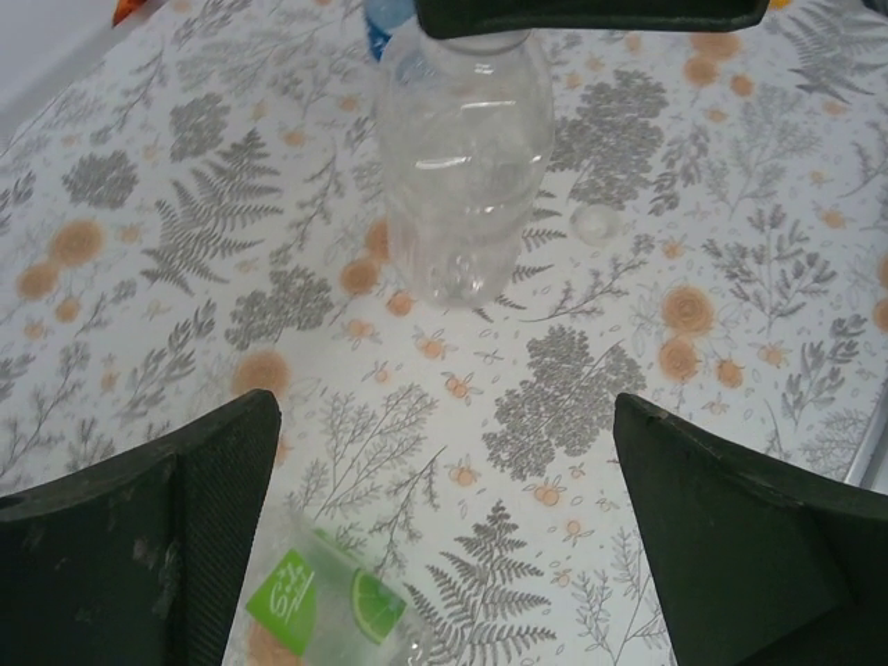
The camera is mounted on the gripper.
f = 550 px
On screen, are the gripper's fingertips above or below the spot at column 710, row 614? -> above
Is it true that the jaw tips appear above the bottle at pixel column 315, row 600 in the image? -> yes
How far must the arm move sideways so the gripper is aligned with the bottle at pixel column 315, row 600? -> left by 6.9 centimeters
